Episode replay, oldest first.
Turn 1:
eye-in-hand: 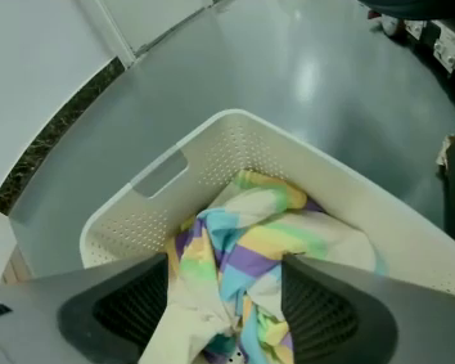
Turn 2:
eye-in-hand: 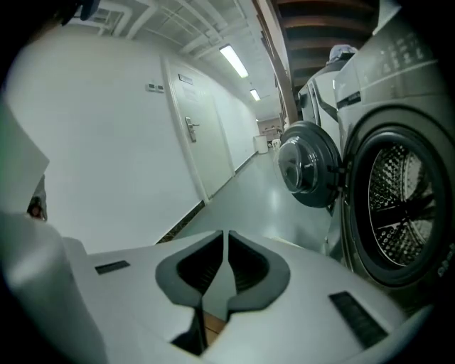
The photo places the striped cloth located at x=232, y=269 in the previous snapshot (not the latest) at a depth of 20.0 centimetres.
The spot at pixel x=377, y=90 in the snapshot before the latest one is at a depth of 37.9 centimetres.
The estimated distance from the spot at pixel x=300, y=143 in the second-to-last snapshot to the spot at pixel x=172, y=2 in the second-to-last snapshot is 151.2 centimetres.
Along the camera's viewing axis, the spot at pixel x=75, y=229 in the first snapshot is 40.9 centimetres out.
